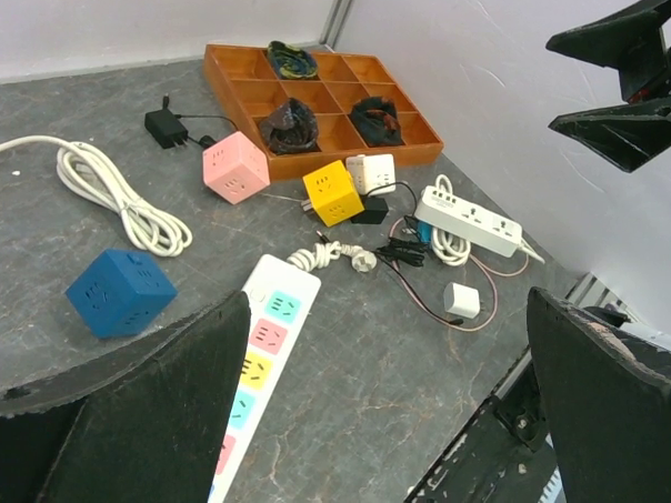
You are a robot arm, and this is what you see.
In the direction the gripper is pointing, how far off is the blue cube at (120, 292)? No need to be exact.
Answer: 0.16 metres.
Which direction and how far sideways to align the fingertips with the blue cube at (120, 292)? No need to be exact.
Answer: That's 0.24 metres to the left.
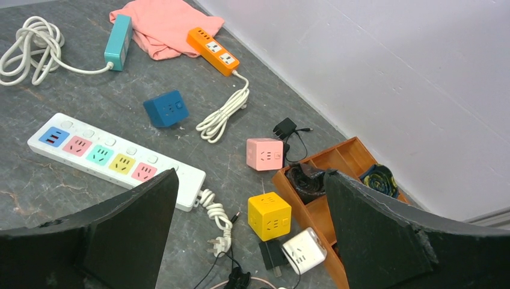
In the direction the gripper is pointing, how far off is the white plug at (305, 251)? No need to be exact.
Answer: 0.06 metres.
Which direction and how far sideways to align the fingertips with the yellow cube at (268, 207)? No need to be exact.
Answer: That's 0.03 metres to the right.
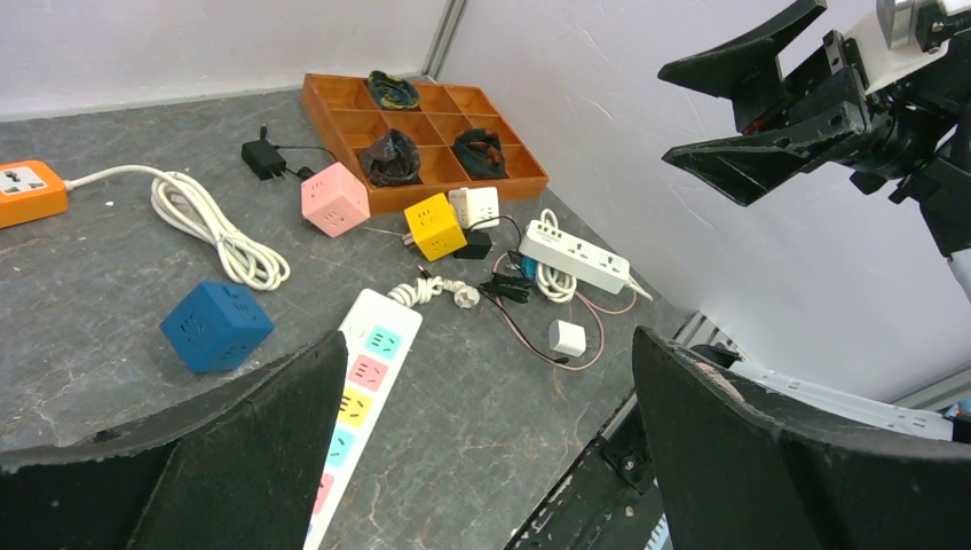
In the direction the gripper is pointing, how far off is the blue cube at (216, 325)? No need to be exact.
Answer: 0.16 metres.
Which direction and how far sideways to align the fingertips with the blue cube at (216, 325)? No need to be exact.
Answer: That's 0.24 metres to the left.
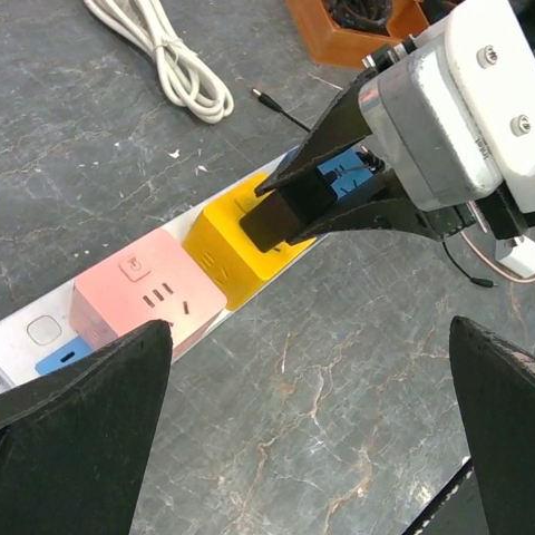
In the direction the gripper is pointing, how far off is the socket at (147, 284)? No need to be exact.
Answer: 0.07 metres.
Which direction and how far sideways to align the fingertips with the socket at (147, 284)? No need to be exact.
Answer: That's 0.09 metres to the left.
